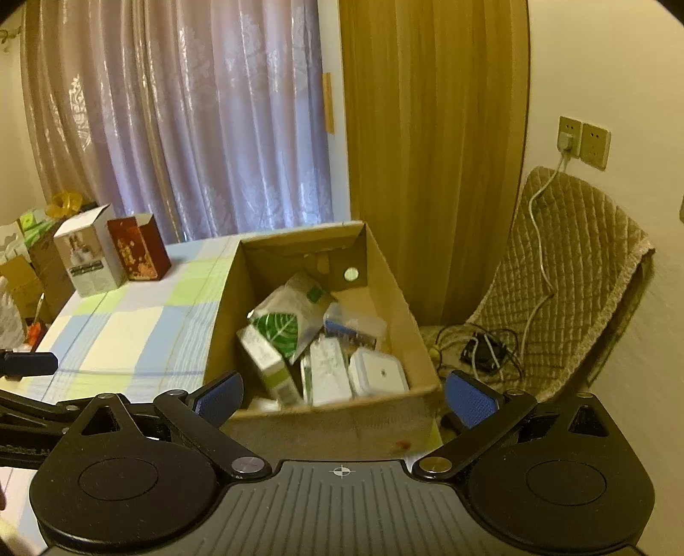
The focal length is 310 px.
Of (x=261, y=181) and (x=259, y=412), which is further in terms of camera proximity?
(x=261, y=181)

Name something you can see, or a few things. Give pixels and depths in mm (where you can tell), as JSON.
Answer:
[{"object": "open brown cardboard box", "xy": [396, 309]}, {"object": "white cable", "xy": [540, 250]}, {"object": "tan quilted chair cover", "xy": [569, 274], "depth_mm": 566}, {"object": "wall socket", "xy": [571, 136], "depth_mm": 526}, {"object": "white rounded square gadget", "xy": [378, 377], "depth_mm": 341}]

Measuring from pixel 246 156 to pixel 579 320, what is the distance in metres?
1.543

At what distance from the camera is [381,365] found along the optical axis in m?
0.357

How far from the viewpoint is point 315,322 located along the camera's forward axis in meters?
0.450

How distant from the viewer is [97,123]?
45.14 inches

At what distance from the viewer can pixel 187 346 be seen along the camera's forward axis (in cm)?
49.7

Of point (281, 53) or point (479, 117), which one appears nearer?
point (479, 117)

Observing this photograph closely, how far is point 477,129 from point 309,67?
3.101ft

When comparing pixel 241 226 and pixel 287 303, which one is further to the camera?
pixel 241 226

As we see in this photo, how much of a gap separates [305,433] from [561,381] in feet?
1.968

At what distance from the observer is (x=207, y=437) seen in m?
0.066

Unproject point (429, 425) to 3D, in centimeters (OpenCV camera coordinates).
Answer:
(8.6, 12.6, 29.0)

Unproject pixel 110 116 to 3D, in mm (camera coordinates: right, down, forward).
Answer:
(-1189, -930, 1131)

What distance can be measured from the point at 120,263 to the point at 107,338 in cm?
22.6

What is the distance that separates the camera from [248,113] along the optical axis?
4.326 ft

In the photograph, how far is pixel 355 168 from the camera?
744 mm

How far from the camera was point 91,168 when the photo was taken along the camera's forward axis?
1273 millimetres
